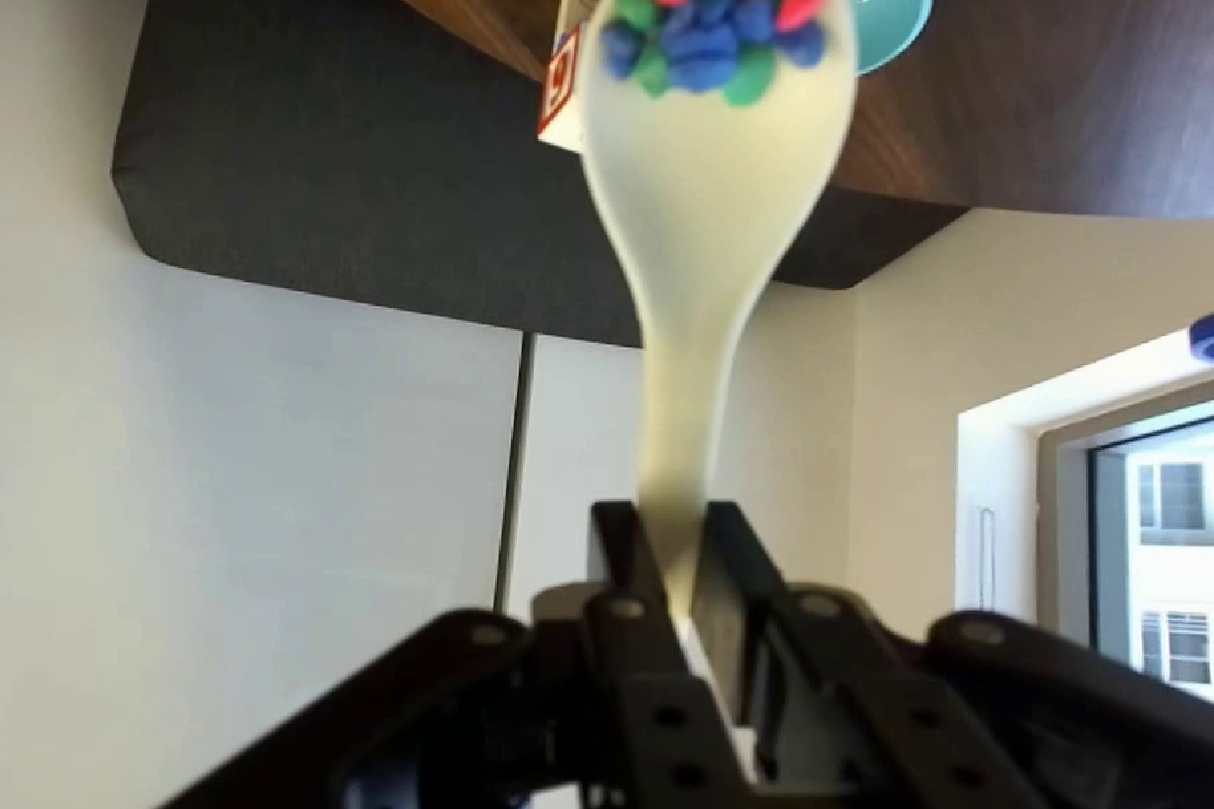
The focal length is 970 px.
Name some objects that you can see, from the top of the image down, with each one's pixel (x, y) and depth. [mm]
colorful small pebble: [719, 40], 146 mm
colorful small pebble: [622, 44], 152 mm
colorful small pebble: [805, 47], 145 mm
colorful small pebble: [756, 68], 146 mm
colorful small pebble: [651, 69], 150 mm
colorful small pebble: [699, 73], 147 mm

